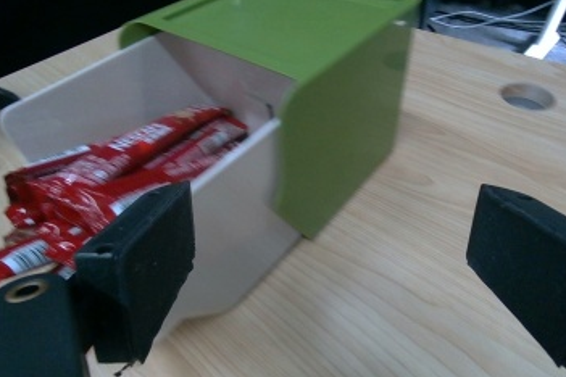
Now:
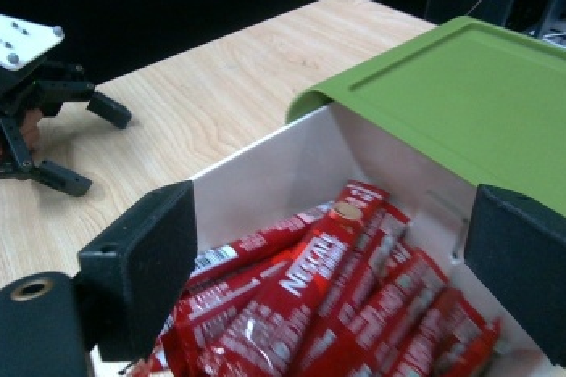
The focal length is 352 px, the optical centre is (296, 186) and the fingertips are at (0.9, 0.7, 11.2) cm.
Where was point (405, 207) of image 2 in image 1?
[240, 115]
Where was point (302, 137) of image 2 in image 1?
[138, 63]
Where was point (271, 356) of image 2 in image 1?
[92, 177]
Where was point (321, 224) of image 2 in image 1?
[154, 120]
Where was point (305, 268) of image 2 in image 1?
[132, 138]
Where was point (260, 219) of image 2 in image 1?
[113, 130]
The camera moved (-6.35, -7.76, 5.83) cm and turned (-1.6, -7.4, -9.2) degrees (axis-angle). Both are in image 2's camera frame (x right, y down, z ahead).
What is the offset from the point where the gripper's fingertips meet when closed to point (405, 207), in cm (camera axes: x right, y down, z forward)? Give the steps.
Match in image 1: (240, 115)
Lens distortion: small
With the camera's turn undone = (240, 115) rotated by (1.6, 7.4, 9.2) degrees = (298, 101)
Parallax in x = 298 - 405 = -107 px
Pixels from centre = 298 - 296 = 2 px
Depth = (focal length × move right - pixels from centre × move ahead) / parallax = (352 × (-6.35) - 2 × 5.83) / (-107) = (-2235.2 - 11.66) / (-107) = -2246.86 / (-107) = 21.0 cm
Right of the camera = (x - centre x) × depth / focal length = (405 - 296) × 21.0 / 352 = 6.5 cm
Down from the camera = (y - centre y) × depth / focal length = (207 - 186) × 21.0 / 352 = 1.3 cm
Offset = (right, down, depth) - fingertips = (6.5, 1.3, 21.0) - (0.9, 0.7, 11.2) = (5.6, 0.6, 9.8) cm
Would the fingertips close on that exact spot? no
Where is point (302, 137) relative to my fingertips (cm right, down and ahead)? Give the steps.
Match in image 1: (138, 63)
Lens distortion: small
With the camera's turn undone = (138, 63) rotated by (1.6, 7.4, 9.2) degrees = (210, 38)
Parallax in y = 38 - 137 = -99 px
Pixels from centre = 38 - 186 = -148 px
Depth = (focal length × move down - pixels from centre × move ahead) / parallax = (352 × (-7.76) - (-148) × 5.83) / (-99) = (-2731.52 - (-862.84)) / (-99) = -1868.68 / (-99) = 18.9 cm
Right of the camera = (x - centre x) × depth / focal length = (302 - 296) × 18.9 / 352 = 0.3 cm
Down from the camera = (y - centre y) × depth / focal length = (137 - 186) × 18.9 / 352 = -2.6 cm
Offset = (right, down, depth) - fingertips = (0.3, -2.6, 18.9) - (0.9, 0.7, 11.2) = (-0.6, -3.3, 7.7) cm
Would the fingertips close on that exact spot? no
